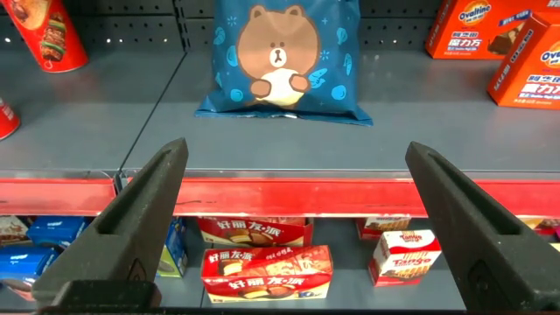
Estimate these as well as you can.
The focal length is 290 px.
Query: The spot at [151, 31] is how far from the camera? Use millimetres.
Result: 451 millimetres
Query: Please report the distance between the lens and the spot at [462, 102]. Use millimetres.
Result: 351 millimetres
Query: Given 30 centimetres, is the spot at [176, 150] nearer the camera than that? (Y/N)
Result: Y
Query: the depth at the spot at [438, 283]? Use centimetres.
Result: 58 centimetres
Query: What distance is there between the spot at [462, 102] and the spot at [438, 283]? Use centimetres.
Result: 41 centimetres
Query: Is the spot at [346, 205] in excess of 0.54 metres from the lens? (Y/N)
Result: N
